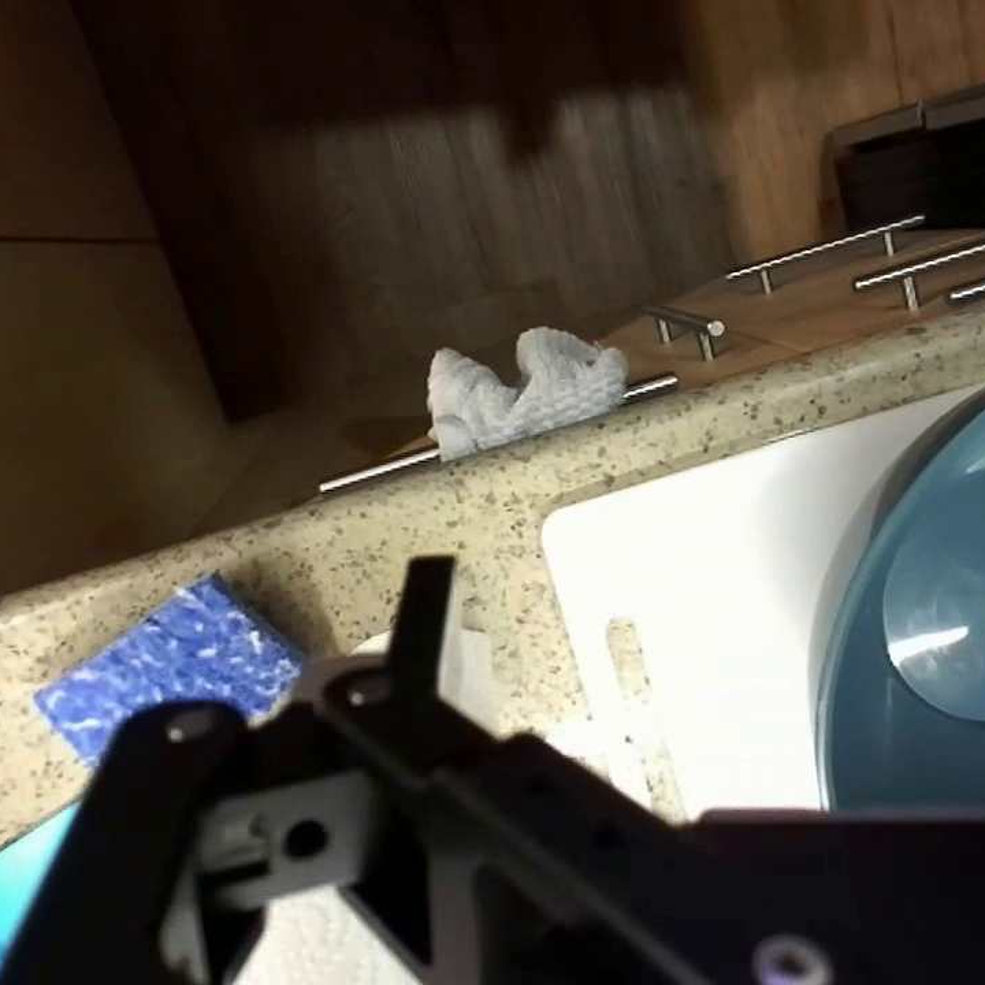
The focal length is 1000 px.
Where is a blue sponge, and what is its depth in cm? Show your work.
Pixel: (199, 654)
Endpoints: (78, 755), (265, 621)
Apparent size = sqrt((265 - 78)**2 + (755 - 621)**2) = 230 px
Real size ~ 10.7 cm
Distance from the camera = focal length * real size / apparent size = 1000 * 10.7 / 230 = 46.5 cm
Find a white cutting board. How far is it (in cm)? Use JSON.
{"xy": [710, 556], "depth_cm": 48.0}
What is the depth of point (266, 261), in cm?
120.1
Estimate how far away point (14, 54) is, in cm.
85.2
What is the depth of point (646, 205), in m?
1.260
